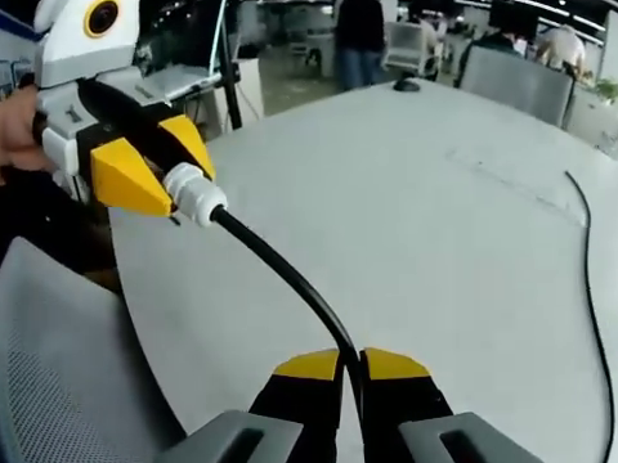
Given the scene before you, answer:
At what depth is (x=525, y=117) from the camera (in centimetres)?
65.4

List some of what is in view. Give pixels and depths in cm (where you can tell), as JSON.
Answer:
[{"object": "cable", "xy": [291, 272]}, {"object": "gland", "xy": [196, 196], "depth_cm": 10.7}]

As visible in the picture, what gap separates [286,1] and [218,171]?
534.6 cm

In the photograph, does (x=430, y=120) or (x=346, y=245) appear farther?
(x=430, y=120)

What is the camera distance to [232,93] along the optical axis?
0.704 m

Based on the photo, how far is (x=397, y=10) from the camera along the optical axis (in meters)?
3.664

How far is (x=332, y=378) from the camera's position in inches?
3.10

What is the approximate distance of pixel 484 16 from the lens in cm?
263.7

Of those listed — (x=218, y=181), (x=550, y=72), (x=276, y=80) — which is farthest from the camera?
(x=276, y=80)

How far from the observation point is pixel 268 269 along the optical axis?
1.011ft

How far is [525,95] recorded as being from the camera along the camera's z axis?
673 mm

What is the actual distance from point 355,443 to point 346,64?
3.255 m

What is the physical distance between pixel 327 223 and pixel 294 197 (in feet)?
0.253

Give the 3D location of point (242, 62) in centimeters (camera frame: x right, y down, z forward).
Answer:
(-52.8, -123.3, 169.9)

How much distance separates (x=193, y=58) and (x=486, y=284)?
80.8 cm

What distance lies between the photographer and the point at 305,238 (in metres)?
0.338

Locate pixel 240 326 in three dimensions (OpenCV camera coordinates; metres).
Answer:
(-0.071, 0.095, 0.258)

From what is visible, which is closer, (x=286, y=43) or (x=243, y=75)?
(x=243, y=75)
